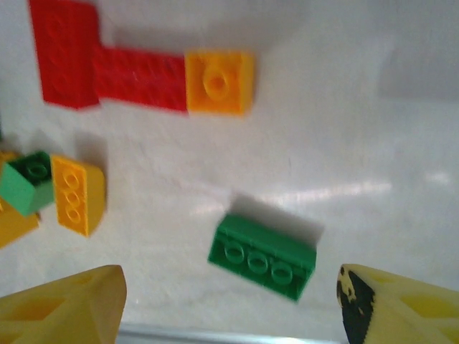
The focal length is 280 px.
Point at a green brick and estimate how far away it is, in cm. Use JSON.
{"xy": [263, 256], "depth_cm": 17.6}
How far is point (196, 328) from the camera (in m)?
0.258
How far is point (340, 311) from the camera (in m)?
0.197
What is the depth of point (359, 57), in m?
0.138
